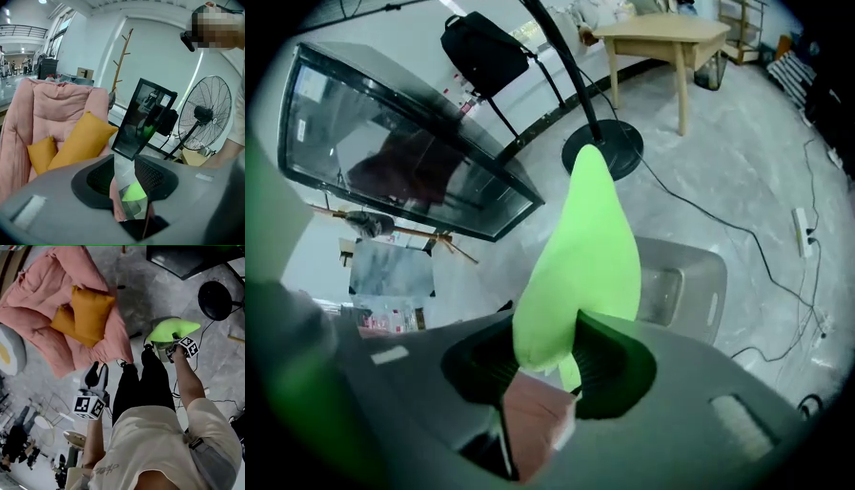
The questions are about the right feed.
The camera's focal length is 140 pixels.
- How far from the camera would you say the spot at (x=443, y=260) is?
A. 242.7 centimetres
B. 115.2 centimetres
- B.
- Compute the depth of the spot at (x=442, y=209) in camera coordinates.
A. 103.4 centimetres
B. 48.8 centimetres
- B.
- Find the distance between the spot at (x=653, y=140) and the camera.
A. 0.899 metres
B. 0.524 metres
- B.
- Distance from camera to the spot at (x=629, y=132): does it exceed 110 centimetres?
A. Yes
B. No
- B.
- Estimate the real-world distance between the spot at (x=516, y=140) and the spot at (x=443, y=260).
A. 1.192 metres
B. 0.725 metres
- A.
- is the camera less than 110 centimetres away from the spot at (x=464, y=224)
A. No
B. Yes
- B.
